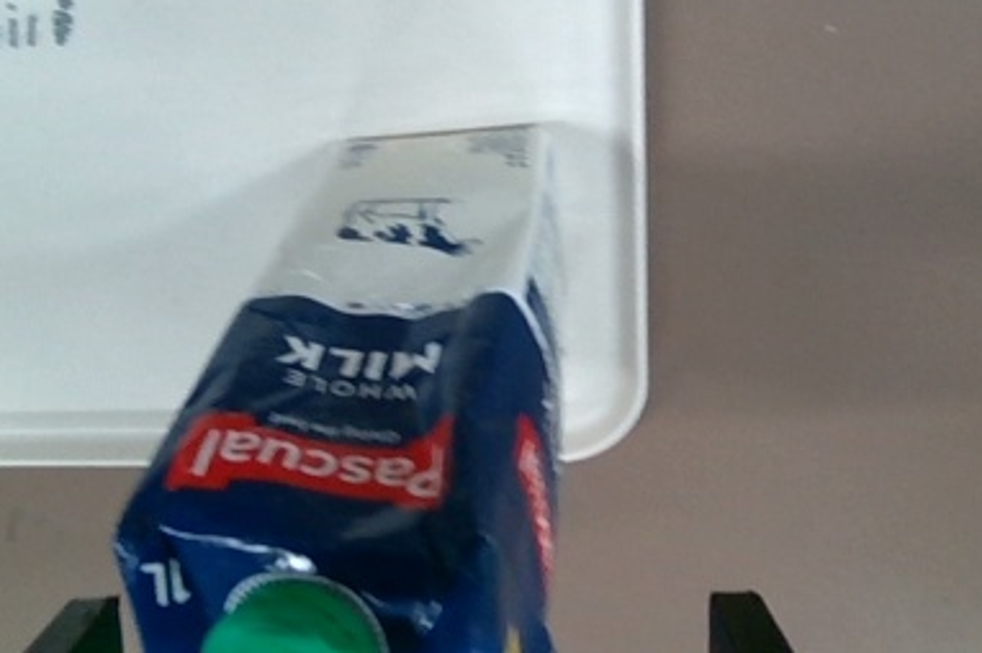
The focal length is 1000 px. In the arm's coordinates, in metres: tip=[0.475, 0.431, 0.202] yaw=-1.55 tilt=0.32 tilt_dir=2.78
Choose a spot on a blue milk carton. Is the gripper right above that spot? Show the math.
Blue milk carton: pixel (335, 538)
Where the gripper would land: (417, 604)
Offset right in the image ≈ -0.016 m
Offset up in the image ≈ 0.005 m
Image right, in the arm's axes = (cos(yaw), sin(yaw)) = (cos(-1.55), sin(-1.55)) = (0.021, -1.000)
Image up, in the arm's axes = (-sin(yaw), cos(yaw)) = (1.000, 0.021)
Move = offset right * image right + offset up * image up = -0.016 * (0.021, -1.000) + 0.005 * (1.000, 0.021) = (0.005, 0.016) m
Target = tip + move = (0.475, 0.431) + (0.005, 0.016) = (0.480, 0.447) m
Length of the move = sqrt(0.005^2 + 0.016^2) = 0.017 m
Lined up (within 0.02 m)? 0.017 < 0.02, so yes
